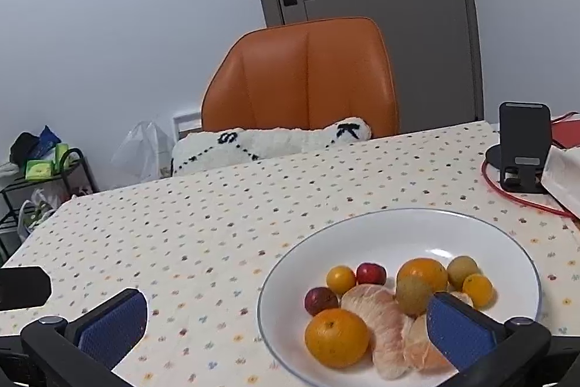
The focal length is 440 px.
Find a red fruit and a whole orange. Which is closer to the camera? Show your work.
Red fruit: pixel (367, 273), depth ≈ 34.3 cm
Whole orange: pixel (335, 335), depth ≈ 27.8 cm
Comparison: 27.8 < 34.3
Answer: whole orange
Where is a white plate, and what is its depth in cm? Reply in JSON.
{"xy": [390, 236], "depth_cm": 38.3}
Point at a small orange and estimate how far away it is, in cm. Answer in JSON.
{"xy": [426, 268], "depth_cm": 30.9}
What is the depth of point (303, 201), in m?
0.528
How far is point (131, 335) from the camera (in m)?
0.114
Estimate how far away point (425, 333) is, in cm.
26.7
